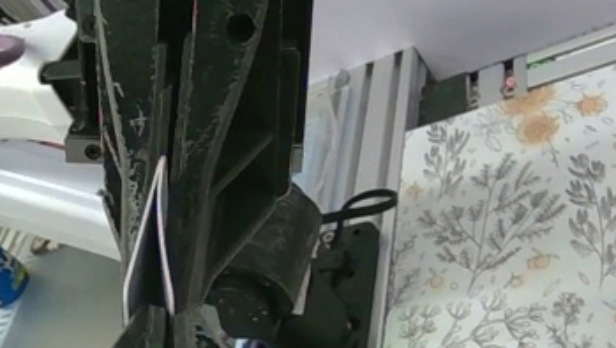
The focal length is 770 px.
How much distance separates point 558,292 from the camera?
0.493 meters

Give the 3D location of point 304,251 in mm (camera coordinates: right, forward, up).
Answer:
(-4, 474, -48)

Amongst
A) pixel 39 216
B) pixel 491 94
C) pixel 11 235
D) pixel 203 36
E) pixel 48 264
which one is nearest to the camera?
pixel 203 36

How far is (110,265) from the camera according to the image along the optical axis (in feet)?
2.544

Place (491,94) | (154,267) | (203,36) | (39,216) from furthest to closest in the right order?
(491,94)
(39,216)
(203,36)
(154,267)

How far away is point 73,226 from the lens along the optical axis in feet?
1.504

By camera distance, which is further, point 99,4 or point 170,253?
point 99,4

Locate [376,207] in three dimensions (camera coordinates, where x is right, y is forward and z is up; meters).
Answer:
(0.045, 0.552, -0.024)

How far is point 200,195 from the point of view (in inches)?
7.50

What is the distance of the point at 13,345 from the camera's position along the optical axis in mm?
774

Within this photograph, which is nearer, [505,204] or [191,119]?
[191,119]

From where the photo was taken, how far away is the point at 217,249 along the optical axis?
0.216 metres

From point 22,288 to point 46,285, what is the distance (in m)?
0.042

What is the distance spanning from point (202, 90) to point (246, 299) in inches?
10.90

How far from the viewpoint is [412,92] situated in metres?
0.710

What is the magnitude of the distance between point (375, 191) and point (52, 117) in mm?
282

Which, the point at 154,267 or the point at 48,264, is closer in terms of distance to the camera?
the point at 154,267

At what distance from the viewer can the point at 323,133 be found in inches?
28.78

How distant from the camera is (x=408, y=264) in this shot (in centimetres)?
57.0

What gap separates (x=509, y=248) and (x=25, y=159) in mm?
323

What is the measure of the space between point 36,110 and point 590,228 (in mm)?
347

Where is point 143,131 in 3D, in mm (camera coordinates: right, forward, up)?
(-43, 194, 11)

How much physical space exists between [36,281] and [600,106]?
0.598 m
